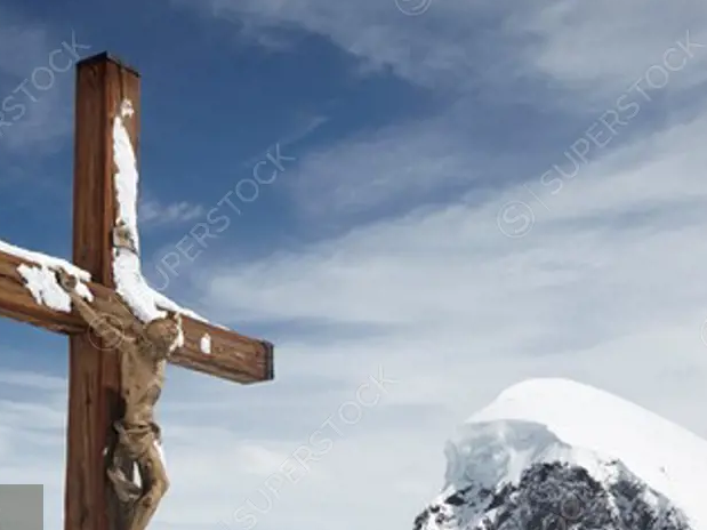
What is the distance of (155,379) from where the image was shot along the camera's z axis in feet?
19.6

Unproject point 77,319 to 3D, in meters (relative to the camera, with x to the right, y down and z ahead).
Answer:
(-1.26, 0.25, 5.75)

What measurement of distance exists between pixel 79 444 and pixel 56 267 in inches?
32.6

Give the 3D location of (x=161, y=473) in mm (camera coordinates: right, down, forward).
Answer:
(-892, 969, 5859)

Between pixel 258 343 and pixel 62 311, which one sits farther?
pixel 258 343

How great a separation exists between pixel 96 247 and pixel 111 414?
0.86 meters

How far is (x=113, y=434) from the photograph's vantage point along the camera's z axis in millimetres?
5850

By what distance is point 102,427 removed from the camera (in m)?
5.83

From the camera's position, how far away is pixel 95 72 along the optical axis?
6.54m

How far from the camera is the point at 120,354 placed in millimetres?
5955

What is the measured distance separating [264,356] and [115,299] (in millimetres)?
1599

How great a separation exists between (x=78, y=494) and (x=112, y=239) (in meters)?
1.26

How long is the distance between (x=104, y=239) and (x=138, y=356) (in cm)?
64

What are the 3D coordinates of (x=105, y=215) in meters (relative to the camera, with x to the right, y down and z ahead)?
(-1.23, -0.25, 6.24)

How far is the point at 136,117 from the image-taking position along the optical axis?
21.7ft

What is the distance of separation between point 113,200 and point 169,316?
647 millimetres

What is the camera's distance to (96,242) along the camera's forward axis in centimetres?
619

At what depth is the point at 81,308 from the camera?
18.8ft

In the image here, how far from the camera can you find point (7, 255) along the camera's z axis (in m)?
5.31
